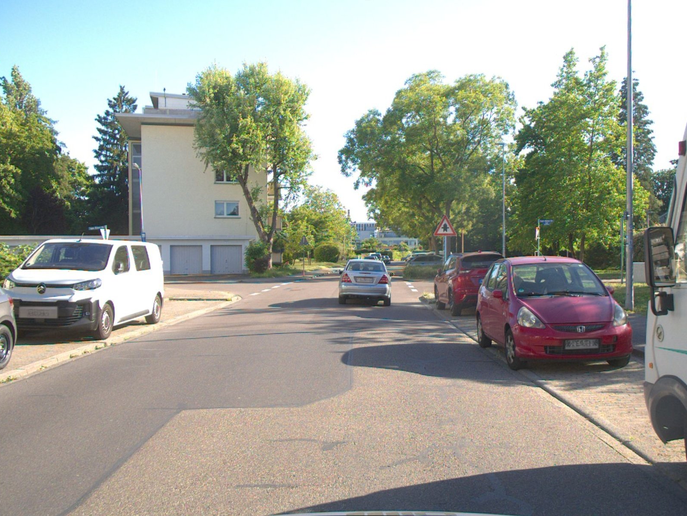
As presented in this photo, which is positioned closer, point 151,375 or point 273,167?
point 151,375

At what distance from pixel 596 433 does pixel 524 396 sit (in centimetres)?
167

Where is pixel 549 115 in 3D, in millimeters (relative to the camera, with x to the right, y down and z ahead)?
(15843, -10417, 52833)

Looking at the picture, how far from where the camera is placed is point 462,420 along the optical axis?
264 inches

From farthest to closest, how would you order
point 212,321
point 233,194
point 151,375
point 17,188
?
1. point 233,194
2. point 17,188
3. point 212,321
4. point 151,375

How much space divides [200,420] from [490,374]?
13.9 ft

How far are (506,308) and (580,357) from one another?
1497mm

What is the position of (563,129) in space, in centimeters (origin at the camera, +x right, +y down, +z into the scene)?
(1646, -919, 5143)

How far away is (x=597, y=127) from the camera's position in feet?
158

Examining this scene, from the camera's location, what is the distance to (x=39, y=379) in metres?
9.37

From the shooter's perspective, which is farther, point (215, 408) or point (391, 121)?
point (391, 121)

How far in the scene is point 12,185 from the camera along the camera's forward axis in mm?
54083

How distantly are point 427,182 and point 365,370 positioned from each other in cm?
4230

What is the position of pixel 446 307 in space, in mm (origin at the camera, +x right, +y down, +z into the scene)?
(3247, 1476, 21731)

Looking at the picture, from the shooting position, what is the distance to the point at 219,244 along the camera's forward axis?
52915 millimetres

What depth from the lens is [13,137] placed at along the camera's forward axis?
57947mm

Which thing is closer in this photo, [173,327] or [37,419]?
[37,419]

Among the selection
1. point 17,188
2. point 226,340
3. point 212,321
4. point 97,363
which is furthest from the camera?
point 17,188

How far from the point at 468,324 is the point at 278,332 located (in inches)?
188

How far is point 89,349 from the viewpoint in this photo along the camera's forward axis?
12.4 metres

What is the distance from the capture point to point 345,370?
9.54m

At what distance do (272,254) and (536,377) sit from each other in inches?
2027

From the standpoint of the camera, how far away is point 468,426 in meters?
6.39
